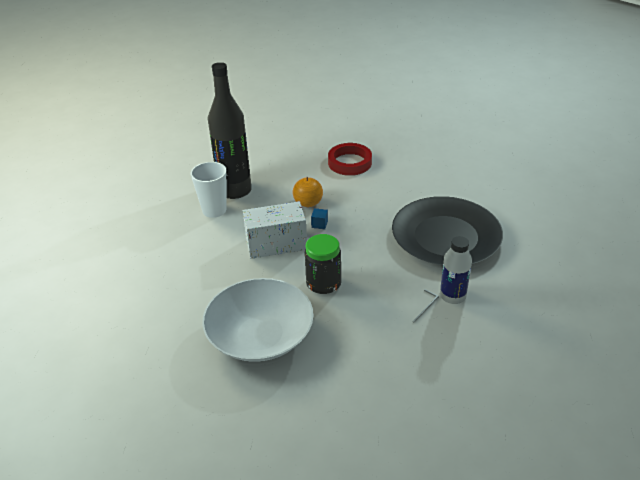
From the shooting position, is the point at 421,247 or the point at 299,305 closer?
the point at 299,305

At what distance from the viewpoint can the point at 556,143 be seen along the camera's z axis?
5.456ft

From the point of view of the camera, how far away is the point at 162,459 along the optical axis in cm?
102.5

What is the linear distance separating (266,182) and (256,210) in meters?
0.219

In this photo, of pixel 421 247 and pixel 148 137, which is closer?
pixel 421 247

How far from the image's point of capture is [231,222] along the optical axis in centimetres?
145.8

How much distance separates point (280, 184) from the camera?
5.119ft

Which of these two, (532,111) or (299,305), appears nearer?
(299,305)

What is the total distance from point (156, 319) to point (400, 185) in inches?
24.65

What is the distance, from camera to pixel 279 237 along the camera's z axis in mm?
1347

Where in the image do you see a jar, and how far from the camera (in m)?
(323, 264), 1.229 m

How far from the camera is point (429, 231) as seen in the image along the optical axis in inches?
55.60

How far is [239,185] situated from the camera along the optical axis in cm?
150.4

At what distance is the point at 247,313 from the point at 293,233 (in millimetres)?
197

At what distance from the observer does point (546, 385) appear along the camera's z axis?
3.646 feet

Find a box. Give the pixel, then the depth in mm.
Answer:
(275, 229), 1332 mm

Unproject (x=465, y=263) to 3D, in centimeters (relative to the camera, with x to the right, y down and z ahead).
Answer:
(25.5, 4.1, 119.9)

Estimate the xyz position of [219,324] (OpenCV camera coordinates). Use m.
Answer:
(-0.178, 0.149, 1.208)

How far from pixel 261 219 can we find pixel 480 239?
1.457ft
